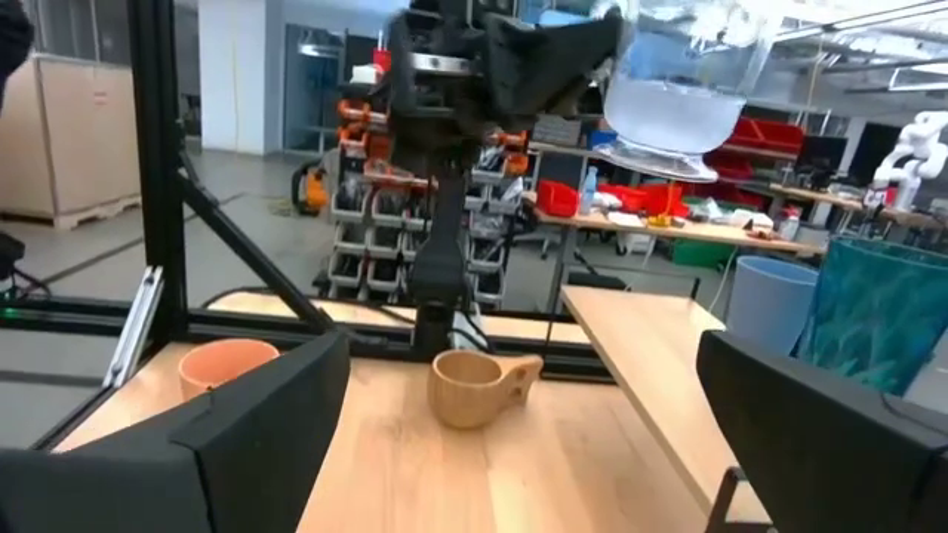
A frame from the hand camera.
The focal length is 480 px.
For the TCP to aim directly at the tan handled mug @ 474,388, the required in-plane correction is 1 cm left and 26 cm down.
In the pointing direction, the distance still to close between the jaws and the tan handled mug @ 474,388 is 36 cm.
